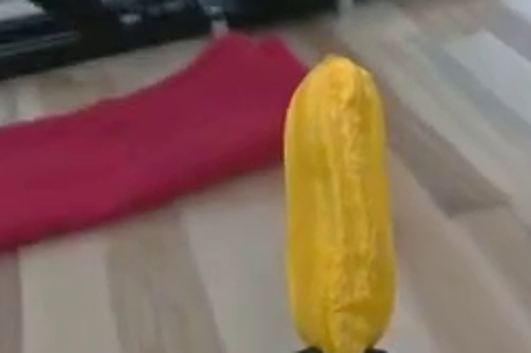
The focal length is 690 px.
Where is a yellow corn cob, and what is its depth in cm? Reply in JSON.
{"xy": [340, 245], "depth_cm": 10.2}
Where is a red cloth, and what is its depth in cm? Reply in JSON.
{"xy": [47, 177], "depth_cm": 40.3}
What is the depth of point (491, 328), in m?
0.30
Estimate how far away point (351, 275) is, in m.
0.10
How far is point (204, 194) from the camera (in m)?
0.40
